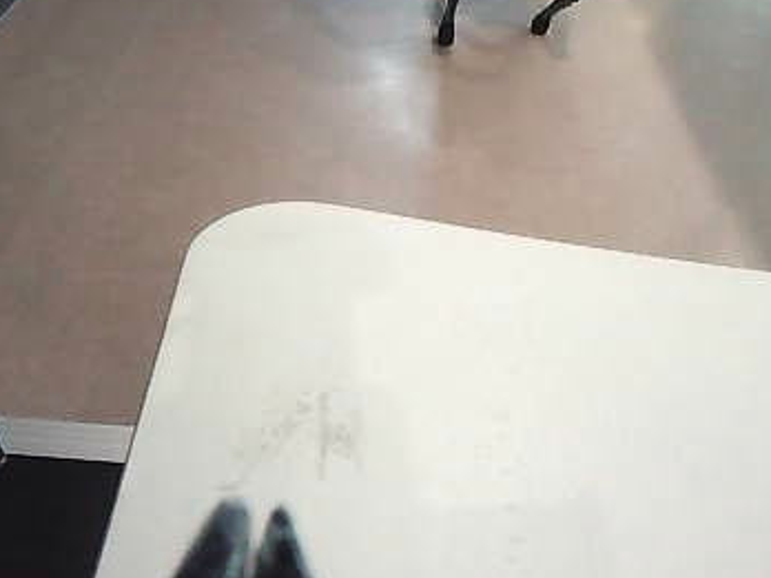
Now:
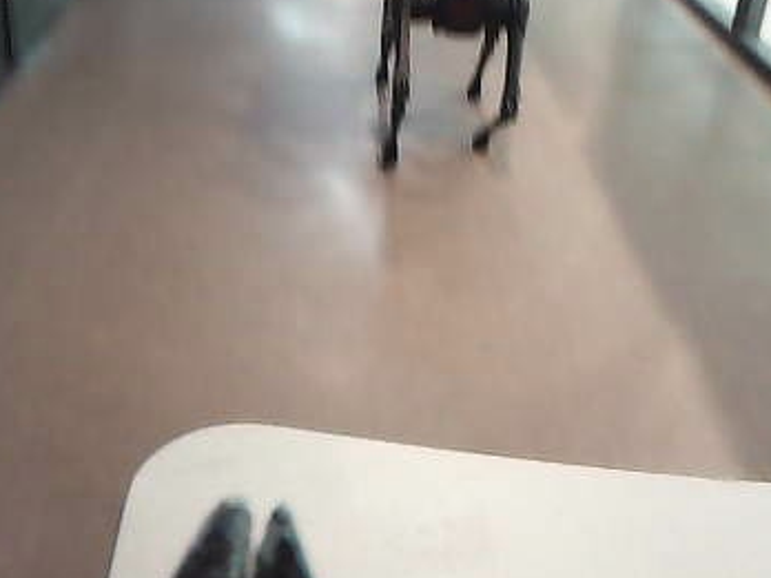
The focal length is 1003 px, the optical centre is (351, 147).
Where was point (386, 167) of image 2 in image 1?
[441, 45]
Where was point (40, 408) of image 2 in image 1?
[92, 262]
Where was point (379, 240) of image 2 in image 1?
[433, 117]
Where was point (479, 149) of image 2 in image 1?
[538, 32]
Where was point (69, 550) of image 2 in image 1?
[119, 394]
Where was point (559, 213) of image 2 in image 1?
[618, 98]
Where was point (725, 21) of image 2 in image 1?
out of view
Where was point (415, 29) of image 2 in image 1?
out of view
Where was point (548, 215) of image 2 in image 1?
[607, 100]
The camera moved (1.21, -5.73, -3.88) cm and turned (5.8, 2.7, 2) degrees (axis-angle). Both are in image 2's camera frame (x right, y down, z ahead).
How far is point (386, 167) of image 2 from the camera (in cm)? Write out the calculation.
In image 1: (441, 45)
Lens distortion: small
Corrected for the turn = (441, 45) rotated by (-5.8, -2.7, -2) degrees = (391, 145)
Parallax in y = 145 - 167 = -22 px
Pixels from centre = 145 - 147 = -2 px
Depth = (focal length * move down - pixels from centre * move ahead) / parallax = (1003 * (-5.73) - (-2) * (-3.88)) / (-22) = (-5747.19 - 7.76) / (-22) = -5754.95 / (-22) = 261.6 cm
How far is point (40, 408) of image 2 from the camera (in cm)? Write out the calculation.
In image 1: (92, 262)
Lens distortion: small
Corrected for the turn = (92, 262) rotated by (-5.8, -2.7, -2) degrees = (42, 379)
Parallax in y = 379 - 408 = -29 px
Pixels from centre = 379 - 147 = 232 px
Depth = (focal length * move down - pixels from centre * move ahead) / parallax = (1003 * (-5.73) - 232 * (-3.88)) / (-29) = (-5747.19 - (-900.16)) / (-29) = -4847.03 / (-29) = 167.1 cm
